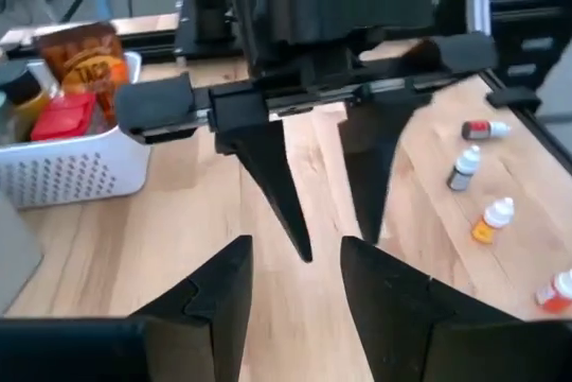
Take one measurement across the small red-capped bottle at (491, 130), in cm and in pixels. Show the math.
Physical size ≈ 5.2 cm
Edge pixels: (462, 130), (510, 130)
Apparent size = 510 - 462 = 48 px
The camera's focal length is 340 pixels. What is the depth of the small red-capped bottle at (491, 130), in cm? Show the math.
Depth = focal length * physical size / apparent size = 340 * 5.2 / 48 = 36.8 cm
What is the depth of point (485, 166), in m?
0.360
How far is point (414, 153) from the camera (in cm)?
37.8
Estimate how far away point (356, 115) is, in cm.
19.2
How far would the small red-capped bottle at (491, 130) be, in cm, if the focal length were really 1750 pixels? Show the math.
Depth = focal length * physical size / apparent size = 1750 * 5.2 / 48 = 189.6 cm
